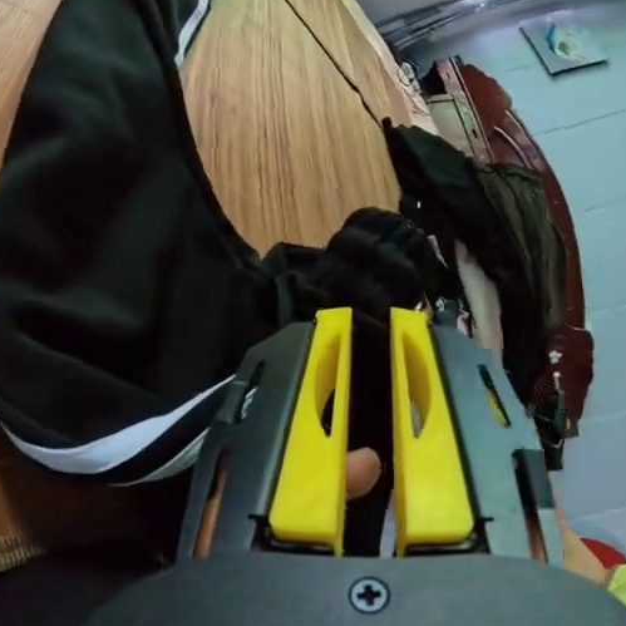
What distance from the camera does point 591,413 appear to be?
153.1 cm

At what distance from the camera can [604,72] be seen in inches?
60.56

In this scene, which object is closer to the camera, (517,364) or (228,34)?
(228,34)

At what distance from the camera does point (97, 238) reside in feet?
0.61

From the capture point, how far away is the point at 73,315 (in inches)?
6.36

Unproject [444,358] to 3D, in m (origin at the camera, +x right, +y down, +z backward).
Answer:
(0.037, 0.013, -0.094)

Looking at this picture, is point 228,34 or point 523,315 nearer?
point 228,34

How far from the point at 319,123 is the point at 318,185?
6.02 inches

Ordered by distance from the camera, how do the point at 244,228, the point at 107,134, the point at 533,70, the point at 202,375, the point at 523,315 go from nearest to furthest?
the point at 107,134 → the point at 202,375 → the point at 244,228 → the point at 523,315 → the point at 533,70

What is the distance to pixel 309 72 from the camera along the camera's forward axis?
590 mm

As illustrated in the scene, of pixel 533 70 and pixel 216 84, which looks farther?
pixel 533 70

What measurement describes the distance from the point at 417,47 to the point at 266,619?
321.6 centimetres

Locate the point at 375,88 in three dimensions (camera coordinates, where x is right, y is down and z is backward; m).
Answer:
(0.193, -0.775, -1.066)

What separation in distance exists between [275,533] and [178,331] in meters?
0.20

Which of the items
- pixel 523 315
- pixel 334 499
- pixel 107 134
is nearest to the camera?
pixel 334 499

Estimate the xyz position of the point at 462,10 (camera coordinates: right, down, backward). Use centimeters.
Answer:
(100.7, -226.3, -189.0)

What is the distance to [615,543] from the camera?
1305 mm

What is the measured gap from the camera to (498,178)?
1065 millimetres

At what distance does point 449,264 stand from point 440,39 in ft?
7.73

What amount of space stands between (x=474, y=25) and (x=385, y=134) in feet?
7.25

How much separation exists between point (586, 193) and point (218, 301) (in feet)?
7.52

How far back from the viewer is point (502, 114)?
1.90 m

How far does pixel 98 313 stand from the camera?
0.18 m
